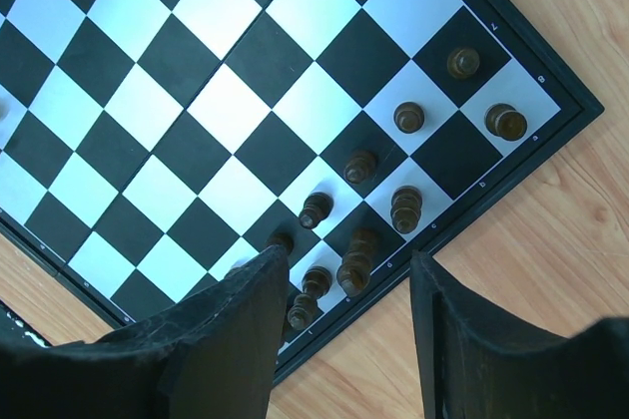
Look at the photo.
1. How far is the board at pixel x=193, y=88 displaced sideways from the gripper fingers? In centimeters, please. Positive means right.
-8.9
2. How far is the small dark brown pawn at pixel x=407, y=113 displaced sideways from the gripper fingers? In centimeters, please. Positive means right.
2.6
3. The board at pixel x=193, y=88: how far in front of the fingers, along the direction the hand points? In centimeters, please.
11.9
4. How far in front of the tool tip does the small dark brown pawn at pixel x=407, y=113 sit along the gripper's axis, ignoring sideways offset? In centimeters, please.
8.0
